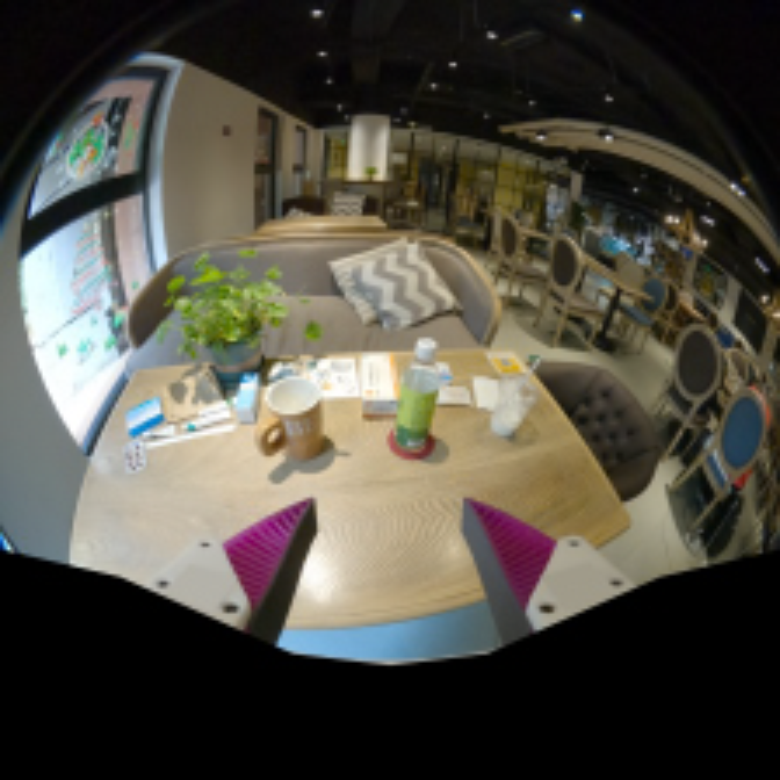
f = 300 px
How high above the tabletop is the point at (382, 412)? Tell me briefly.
Its height is 18 millimetres.

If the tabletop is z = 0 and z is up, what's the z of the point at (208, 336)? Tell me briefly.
Its height is 151 millimetres.

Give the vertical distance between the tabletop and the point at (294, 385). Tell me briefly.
Its height is 118 millimetres.

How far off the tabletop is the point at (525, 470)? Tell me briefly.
It's 0 millimetres up.

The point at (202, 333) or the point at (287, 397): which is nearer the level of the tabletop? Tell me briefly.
It's the point at (287, 397).

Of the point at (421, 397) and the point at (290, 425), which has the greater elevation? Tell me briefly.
The point at (421, 397) is higher.

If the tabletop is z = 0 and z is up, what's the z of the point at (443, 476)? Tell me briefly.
It's 0 millimetres up.

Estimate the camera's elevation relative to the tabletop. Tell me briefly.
The camera is at 447 millimetres.

